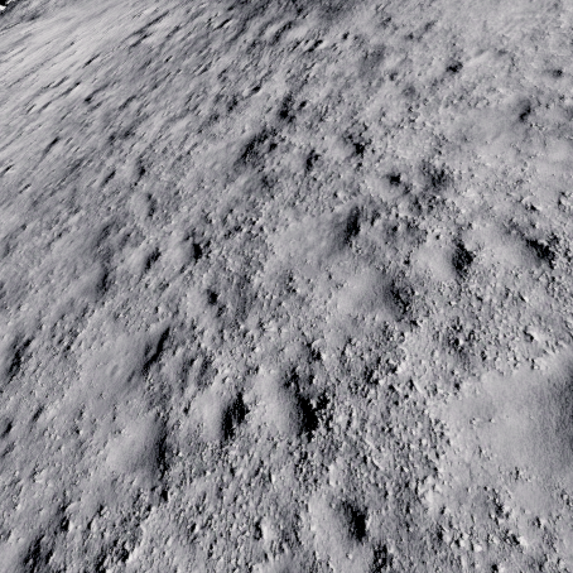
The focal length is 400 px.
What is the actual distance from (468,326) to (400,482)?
2.28m

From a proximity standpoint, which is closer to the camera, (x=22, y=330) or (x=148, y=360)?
(x=148, y=360)

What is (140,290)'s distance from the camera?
782 cm

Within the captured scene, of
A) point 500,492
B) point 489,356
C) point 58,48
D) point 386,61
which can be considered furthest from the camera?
point 58,48

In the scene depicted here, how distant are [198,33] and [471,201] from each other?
14453 millimetres

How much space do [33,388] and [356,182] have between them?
23.7ft

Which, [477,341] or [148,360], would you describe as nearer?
[477,341]

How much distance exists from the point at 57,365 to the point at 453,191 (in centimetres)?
781

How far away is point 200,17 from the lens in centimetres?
1752

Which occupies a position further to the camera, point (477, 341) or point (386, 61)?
point (386, 61)

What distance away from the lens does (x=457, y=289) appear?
6.13m

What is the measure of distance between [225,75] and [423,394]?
1193 centimetres

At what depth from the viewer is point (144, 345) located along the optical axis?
6899mm

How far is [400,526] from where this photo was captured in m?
4.50

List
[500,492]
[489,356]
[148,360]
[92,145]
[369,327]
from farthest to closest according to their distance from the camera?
[92,145]
[148,360]
[369,327]
[489,356]
[500,492]

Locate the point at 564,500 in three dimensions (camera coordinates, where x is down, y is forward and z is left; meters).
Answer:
(2.14, 4.36, -2.76)

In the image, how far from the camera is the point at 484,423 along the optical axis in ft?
16.3

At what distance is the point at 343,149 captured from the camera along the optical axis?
29.3 feet

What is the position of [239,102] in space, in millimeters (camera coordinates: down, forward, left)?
(-5356, 11590, 1419)

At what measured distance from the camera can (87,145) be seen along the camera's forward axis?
12.6 meters

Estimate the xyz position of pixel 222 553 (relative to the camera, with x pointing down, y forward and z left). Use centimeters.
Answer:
(308, 467, 76)

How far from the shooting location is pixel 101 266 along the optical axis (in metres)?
8.60

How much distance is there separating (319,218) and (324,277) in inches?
57.2
